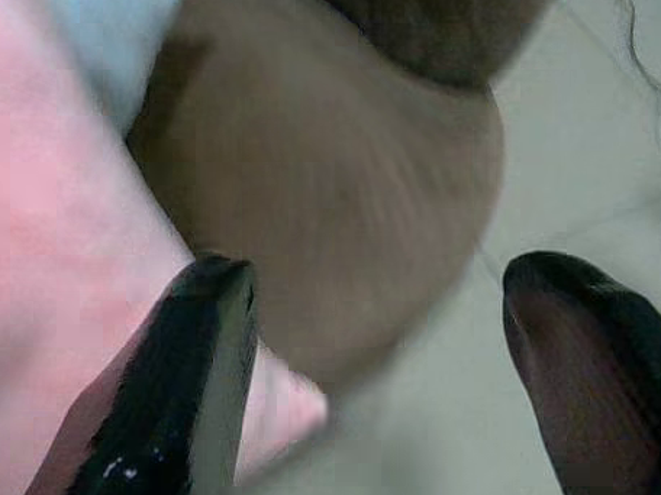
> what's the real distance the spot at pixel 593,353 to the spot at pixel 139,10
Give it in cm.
Roughly 44.5 cm.
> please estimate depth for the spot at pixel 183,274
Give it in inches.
It's about 3.5 in away.
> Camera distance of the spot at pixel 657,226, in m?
Estimated at 1.019 m.
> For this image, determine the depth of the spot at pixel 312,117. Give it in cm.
Estimated at 53.5 cm.
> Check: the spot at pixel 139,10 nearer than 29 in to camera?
Yes.
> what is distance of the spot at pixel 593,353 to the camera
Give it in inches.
Roughly 2.9 in.
